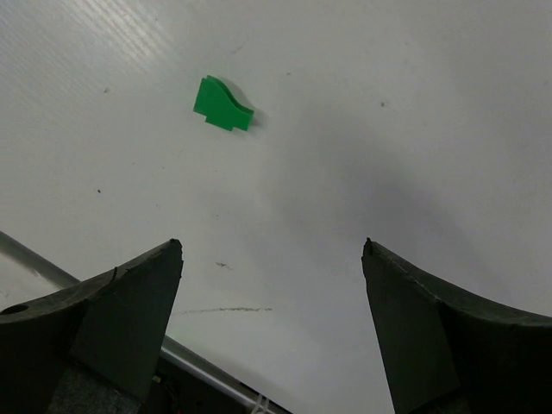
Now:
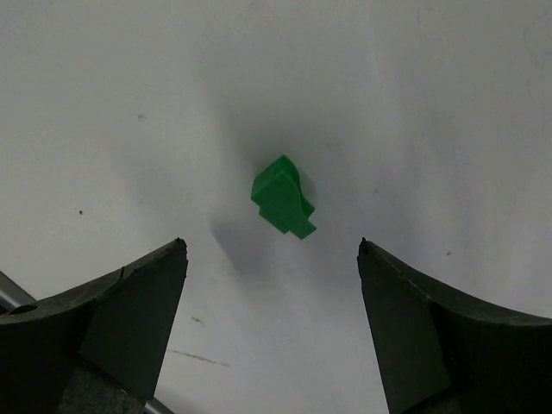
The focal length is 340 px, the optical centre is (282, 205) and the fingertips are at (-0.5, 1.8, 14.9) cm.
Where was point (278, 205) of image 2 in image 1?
[218, 110]
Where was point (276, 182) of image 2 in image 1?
[205, 89]
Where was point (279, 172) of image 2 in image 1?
[205, 81]
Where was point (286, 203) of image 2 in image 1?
[224, 106]
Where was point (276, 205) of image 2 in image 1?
[216, 110]
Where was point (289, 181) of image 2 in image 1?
[216, 87]
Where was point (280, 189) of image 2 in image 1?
[214, 96]
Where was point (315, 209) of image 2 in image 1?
[254, 111]
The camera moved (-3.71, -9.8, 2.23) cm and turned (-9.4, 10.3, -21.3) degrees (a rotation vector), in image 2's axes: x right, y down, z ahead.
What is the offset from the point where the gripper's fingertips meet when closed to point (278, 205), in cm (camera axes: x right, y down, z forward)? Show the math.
Same point in image 1: (218, 110)
Lens distortion: small
Corrected for the turn = (218, 110) rotated by (9.4, -10.3, 21.3) degrees = (202, 11)
Shift in y = 11 − 205 = -194 px
Pixels from centre = 11 − 205 = -194 px
Depth = (focal length × move down − pixels from centre × move ahead) / shift = (340 × (-9.8) − (-194) × 2.23) / (-194) = (-3332 − (-432.62)) / (-194) = -2899.38 / (-194) = 14.9 cm
Right of the camera = (x − centre x) × depth / focal length = (278 − 282) × 14.9 / 340 = -0.2 cm
Down from the camera = (y − centre y) × depth / focal length = (205 − 205) × 14.9 / 340 = 0.0 cm
Offset = (right, down, depth) − fingertips = (-0.2, 0.0, 14.9) − (-0.5, 1.8, 14.9) = (0.3, -1.8, 0.0) cm
Between the fingers? maybe
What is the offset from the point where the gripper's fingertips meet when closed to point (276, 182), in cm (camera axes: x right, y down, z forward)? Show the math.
Same point in image 1: (205, 89)
Lens distortion: small
Corrected for the turn = (205, 89) rotated by (9.4, -10.3, 21.3) degrees = (196, -20)
Shift in y = -20 − 182 = -202 px
Pixels from centre = -20 − 205 = -225 px
Depth = (focal length × move down − pixels from centre × move ahead) / shift = (340 × (-9.8) − (-225) × 2.23) / (-202) = (-3332 − (-501.75)) / (-202) = -2830.25 / (-202) = 14.0 cm
Right of the camera = (x − centre x) × depth / focal length = (276 − 282) × 14.0 / 340 = -0.2 cm
Down from the camera = (y − centre y) × depth / focal length = (182 − 205) × 14.0 / 340 = -0.9 cm
Offset = (right, down, depth) − fingertips = (-0.2, -0.9, 14.0) − (-0.5, 1.8, 14.9) = (0.3, -2.7, -0.9) cm
Between the fingers? no
